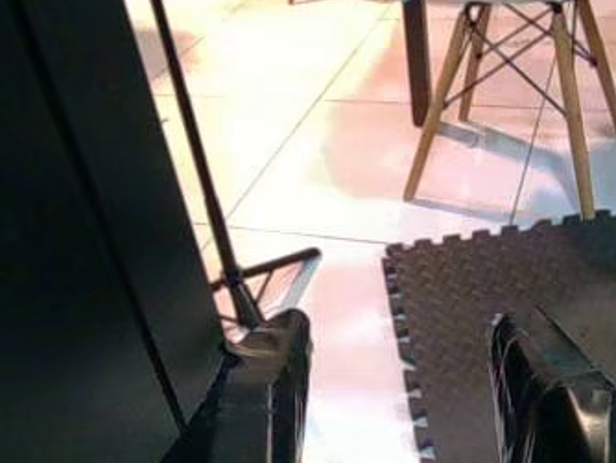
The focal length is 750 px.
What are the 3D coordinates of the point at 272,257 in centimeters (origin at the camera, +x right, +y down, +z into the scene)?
(-6.2, 4.5, 131.0)

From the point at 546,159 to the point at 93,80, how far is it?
948mm

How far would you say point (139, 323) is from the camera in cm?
86.0

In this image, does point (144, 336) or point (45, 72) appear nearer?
point (45, 72)

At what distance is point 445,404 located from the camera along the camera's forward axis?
992mm

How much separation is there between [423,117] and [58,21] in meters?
1.00

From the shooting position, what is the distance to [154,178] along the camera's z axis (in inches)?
34.20

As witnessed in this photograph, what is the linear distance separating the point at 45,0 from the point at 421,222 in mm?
805

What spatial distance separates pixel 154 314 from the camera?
0.89 meters

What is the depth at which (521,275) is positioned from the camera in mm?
1166

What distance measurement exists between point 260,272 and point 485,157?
545 millimetres

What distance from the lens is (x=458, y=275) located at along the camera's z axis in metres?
1.19

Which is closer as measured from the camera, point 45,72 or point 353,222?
point 45,72

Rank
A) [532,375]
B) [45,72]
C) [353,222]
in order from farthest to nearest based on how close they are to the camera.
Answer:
1. [353,222]
2. [45,72]
3. [532,375]

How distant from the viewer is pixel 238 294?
1.11 m

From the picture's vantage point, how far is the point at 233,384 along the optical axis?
79 mm

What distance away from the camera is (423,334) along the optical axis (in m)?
1.10

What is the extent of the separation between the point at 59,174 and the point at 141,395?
289 millimetres

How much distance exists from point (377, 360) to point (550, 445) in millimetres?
1026

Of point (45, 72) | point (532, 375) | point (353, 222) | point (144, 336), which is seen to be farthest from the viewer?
point (353, 222)

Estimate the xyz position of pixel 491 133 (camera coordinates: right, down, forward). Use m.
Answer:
(0.375, -0.200, 1.527)

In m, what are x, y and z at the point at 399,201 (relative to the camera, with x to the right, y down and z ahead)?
(0.169, -0.055, 1.386)

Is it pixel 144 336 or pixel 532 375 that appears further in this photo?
pixel 144 336
